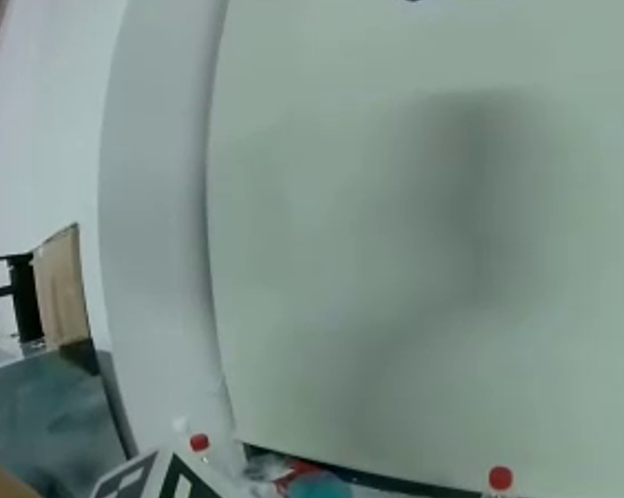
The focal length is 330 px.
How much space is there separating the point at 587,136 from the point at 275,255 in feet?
1.690

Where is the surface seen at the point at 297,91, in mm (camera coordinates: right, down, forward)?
(-37, -265, 611)

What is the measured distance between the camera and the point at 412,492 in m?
0.571

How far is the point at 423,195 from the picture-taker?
1.540ft

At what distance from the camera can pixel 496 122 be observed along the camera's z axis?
1.351ft

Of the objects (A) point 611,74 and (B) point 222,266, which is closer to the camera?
(A) point 611,74

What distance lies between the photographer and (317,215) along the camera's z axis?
57.7 centimetres

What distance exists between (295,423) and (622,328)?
60.4 cm

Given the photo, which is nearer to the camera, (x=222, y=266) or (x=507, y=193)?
(x=507, y=193)

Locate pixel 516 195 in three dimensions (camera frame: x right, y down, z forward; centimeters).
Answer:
(25.1, -8.5, 39.1)

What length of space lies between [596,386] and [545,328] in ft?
0.373

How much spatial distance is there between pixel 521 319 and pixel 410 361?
183 mm

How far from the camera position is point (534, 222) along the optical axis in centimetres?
37.5

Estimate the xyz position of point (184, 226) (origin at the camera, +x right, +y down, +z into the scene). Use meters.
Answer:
(-0.253, -0.050, 0.733)

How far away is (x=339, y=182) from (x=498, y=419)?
0.440 metres

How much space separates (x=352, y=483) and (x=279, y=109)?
76.9 centimetres

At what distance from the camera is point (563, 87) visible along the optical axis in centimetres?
36.1

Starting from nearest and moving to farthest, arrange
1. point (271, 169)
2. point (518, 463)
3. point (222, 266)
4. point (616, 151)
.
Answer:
point (616, 151), point (518, 463), point (271, 169), point (222, 266)

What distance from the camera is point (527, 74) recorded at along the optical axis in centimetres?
39.0

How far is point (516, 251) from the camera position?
15.25 inches

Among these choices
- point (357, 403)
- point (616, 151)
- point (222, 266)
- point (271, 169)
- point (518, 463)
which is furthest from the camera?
point (222, 266)

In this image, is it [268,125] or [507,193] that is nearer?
[507,193]

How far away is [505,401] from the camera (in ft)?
1.248
